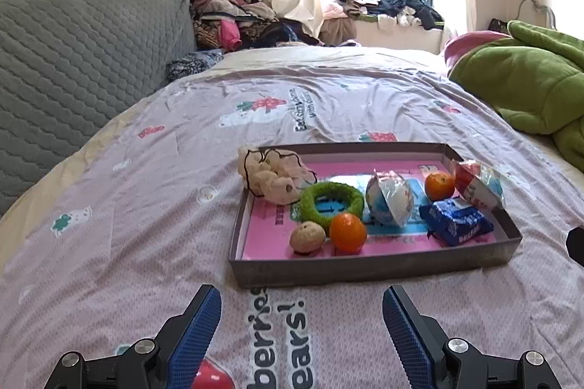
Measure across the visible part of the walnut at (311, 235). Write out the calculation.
Actual span ≈ 3.6 cm
Endpoints: (289, 245), (324, 230)
Span in the image = √((324 - 289)² + (245 - 230)²) = 38 px
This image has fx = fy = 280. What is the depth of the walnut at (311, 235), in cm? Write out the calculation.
Depth = focal length · actual span / span in the image = 280 · 3.6 / 38 = 26.5 cm
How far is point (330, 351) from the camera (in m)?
0.197
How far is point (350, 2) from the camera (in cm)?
219.8
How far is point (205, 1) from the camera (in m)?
1.426
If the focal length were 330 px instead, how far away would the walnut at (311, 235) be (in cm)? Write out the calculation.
Depth = focal length · actual span / span in the image = 330 · 3.6 / 38 = 31.3 cm
